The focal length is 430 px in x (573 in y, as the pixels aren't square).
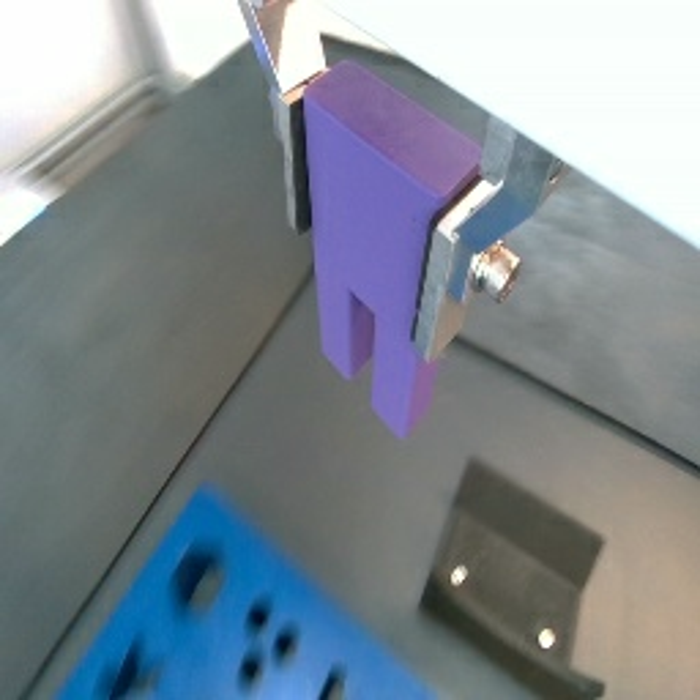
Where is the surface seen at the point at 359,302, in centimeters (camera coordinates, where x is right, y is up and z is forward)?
(0.7, 1.6, 18.0)

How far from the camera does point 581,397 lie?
45.0cm

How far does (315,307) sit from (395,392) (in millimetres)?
363

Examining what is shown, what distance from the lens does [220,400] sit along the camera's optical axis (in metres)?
0.46

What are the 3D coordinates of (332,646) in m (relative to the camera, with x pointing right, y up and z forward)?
(-0.007, -0.160, 0.309)

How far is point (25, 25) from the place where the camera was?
641mm

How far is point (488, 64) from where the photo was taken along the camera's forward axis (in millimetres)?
73

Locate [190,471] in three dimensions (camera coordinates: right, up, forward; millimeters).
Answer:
(-153, -90, 432)

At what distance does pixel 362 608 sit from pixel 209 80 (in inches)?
17.38

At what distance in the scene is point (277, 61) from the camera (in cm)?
13.0

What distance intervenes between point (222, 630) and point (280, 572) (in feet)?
0.17

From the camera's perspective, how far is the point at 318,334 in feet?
1.68

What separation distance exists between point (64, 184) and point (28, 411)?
43.8 centimetres

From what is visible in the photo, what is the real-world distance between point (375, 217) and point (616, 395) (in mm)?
414

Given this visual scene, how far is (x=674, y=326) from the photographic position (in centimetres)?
40.9

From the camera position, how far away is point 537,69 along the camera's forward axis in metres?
0.07

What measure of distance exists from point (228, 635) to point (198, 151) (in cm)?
35.8

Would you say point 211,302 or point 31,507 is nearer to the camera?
point 31,507

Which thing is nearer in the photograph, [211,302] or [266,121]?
[211,302]

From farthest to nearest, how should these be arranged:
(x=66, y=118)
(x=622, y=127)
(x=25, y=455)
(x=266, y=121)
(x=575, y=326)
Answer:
(x=66, y=118)
(x=266, y=121)
(x=575, y=326)
(x=25, y=455)
(x=622, y=127)

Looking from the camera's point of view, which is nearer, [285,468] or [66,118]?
[285,468]

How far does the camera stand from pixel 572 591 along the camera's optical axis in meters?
0.36

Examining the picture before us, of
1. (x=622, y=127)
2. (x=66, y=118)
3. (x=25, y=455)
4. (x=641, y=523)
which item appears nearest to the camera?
(x=622, y=127)
